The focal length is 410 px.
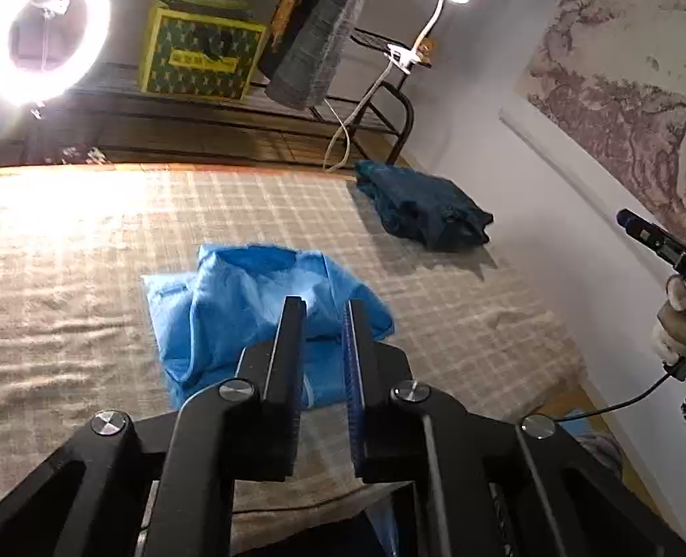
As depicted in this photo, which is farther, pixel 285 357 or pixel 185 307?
pixel 185 307

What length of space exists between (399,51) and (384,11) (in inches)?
12.52

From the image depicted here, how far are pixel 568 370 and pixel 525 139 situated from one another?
103.2 centimetres

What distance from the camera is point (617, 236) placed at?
3.784 ft

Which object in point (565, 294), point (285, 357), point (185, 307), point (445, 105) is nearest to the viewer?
point (285, 357)

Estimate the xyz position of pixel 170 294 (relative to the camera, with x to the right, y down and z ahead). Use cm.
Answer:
(-23.4, 2.7, 52.5)

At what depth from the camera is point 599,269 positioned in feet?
3.993

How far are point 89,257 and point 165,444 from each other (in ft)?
1.895

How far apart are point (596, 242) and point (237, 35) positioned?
1.340 m

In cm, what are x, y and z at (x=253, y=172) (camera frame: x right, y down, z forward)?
(-19.4, -22.6, 84.8)

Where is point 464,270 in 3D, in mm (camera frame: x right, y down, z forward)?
(288, -14, 943)

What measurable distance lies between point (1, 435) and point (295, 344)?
16.87 inches

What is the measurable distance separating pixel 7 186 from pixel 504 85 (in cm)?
179.2

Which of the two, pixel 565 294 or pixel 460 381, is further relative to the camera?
pixel 565 294

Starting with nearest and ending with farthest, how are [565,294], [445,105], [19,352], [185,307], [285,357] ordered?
[285,357] < [19,352] < [185,307] < [565,294] < [445,105]

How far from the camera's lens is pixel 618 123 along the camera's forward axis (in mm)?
1112

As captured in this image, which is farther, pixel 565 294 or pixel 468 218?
pixel 565 294

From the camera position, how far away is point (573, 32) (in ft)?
3.942

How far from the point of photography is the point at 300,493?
433 mm

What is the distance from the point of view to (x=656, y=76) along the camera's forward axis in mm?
943

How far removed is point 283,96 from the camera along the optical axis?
1.119 meters

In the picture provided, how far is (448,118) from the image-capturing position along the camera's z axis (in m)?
1.842

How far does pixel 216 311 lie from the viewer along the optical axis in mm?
498
